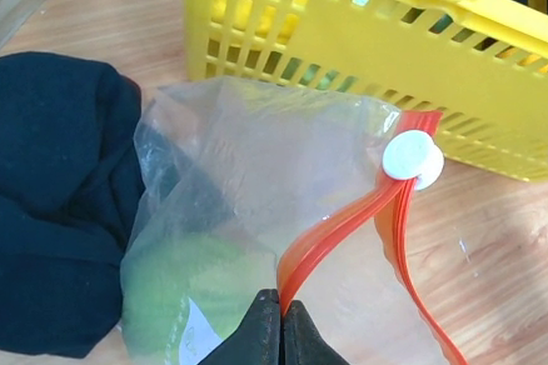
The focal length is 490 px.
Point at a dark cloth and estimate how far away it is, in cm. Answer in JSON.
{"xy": [10, 185], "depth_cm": 28.6}
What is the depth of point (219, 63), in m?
0.37
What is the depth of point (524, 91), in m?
0.31
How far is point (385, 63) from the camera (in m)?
0.32
